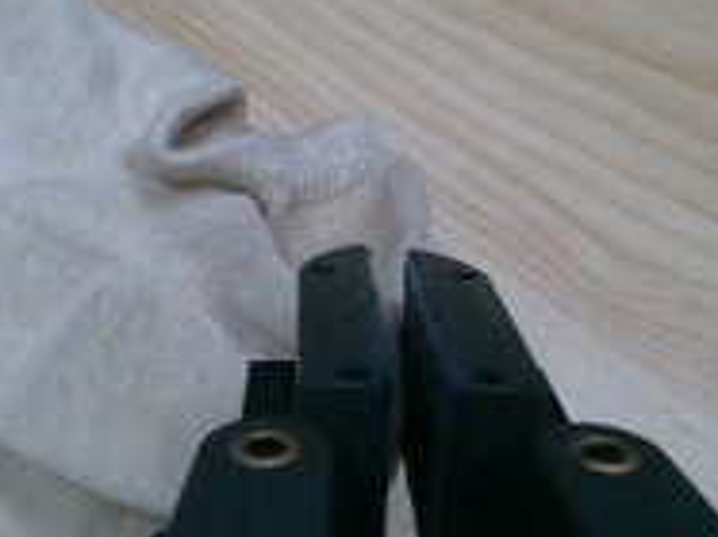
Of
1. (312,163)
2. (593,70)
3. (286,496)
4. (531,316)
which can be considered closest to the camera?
(286,496)

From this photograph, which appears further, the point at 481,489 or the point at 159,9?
the point at 159,9

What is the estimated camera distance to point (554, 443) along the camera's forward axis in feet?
0.238

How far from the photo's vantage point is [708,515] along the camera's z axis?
0.065m

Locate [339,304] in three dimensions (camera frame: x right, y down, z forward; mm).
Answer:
(-2, 4, 93)

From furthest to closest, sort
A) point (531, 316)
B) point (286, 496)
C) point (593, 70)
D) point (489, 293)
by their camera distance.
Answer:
1. point (593, 70)
2. point (531, 316)
3. point (489, 293)
4. point (286, 496)

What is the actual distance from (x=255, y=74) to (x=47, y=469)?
110 mm

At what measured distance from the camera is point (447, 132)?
0.588 feet

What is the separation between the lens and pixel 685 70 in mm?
190

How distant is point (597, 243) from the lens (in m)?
0.162

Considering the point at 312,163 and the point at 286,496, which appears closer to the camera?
the point at 286,496

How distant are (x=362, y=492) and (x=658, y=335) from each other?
91mm

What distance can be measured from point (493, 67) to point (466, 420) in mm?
131

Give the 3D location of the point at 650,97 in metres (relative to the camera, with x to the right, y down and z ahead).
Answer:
(0.063, -0.037, 0.186)

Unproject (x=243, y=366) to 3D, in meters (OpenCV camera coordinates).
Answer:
(-0.015, 0.012, 0.105)

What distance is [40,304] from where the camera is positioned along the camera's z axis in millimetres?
120

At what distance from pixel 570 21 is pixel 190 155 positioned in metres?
0.108

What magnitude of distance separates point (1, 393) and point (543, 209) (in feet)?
0.347

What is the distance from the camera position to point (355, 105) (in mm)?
184

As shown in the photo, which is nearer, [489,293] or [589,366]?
[489,293]

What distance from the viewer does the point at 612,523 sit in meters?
0.063

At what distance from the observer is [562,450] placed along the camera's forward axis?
2.83 inches
